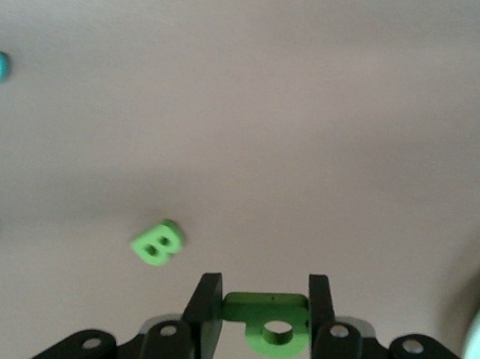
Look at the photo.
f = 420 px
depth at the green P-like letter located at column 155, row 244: 288 mm
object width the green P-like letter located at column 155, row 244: 33 mm
